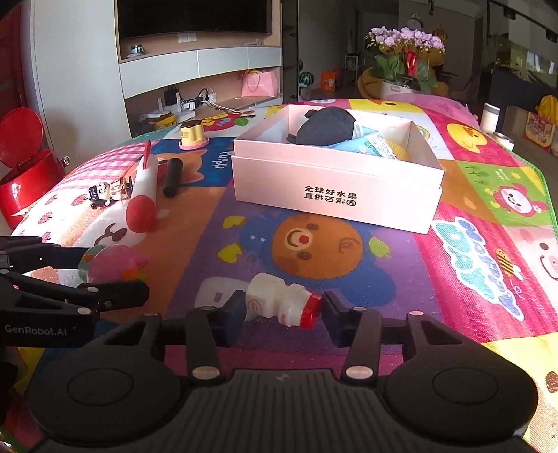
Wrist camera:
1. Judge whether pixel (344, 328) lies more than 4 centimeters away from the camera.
yes
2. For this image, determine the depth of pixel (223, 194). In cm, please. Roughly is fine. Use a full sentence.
The z-distance from the camera to pixel (223, 194) is 29 centimeters.
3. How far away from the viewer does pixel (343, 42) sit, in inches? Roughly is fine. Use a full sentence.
The camera sees pixel (343, 42) at a depth of 164 inches.
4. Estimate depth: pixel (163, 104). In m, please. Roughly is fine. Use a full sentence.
Pixel (163, 104) is at a depth of 1.49 meters.
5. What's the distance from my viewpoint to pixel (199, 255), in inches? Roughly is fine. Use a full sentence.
The distance between the lens and pixel (199, 255) is 8 inches.
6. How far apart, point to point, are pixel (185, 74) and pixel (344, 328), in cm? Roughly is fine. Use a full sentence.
Between pixel (185, 74) and pixel (344, 328), the distance is 166 centimeters.
